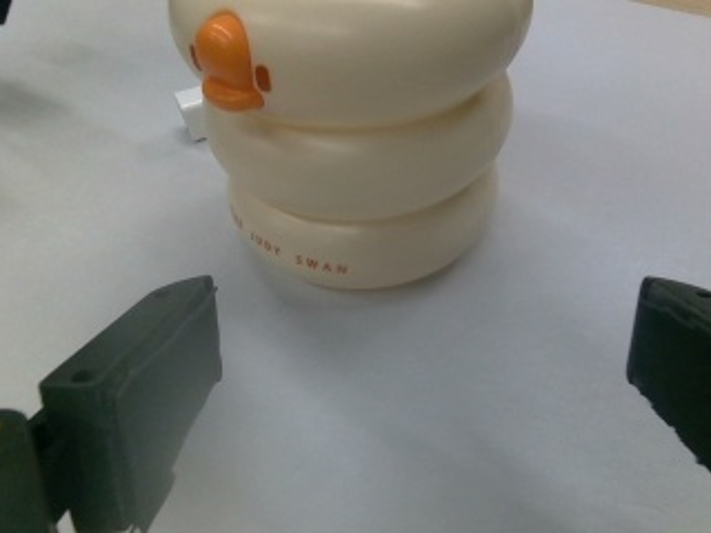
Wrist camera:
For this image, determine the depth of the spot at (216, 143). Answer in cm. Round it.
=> about 15 centimetres
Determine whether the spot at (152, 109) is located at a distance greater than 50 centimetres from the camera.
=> nope
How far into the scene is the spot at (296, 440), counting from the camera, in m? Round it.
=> about 0.14 metres
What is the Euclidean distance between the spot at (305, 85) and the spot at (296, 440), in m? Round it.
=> about 0.09 metres
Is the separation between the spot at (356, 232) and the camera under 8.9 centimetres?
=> nope
